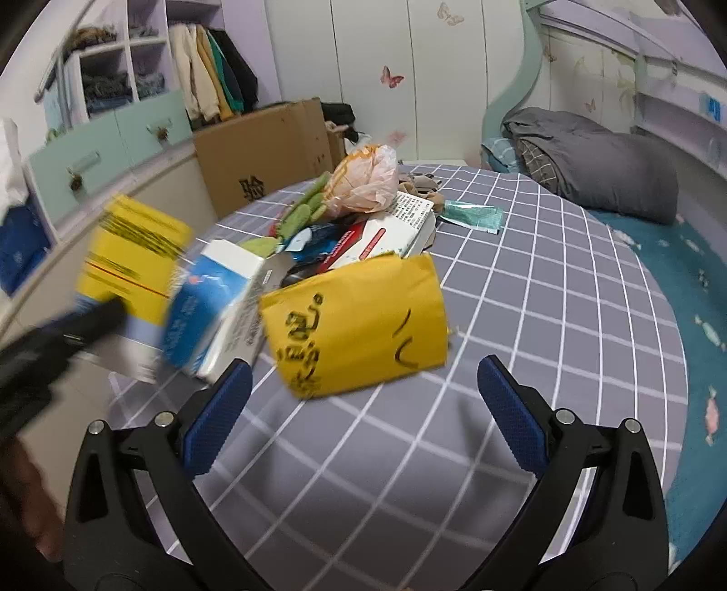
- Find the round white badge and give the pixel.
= not in the image
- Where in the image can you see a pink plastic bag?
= (x=368, y=182)
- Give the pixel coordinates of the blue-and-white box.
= (x=214, y=309)
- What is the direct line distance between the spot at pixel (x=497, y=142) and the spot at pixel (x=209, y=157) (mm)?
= 1388
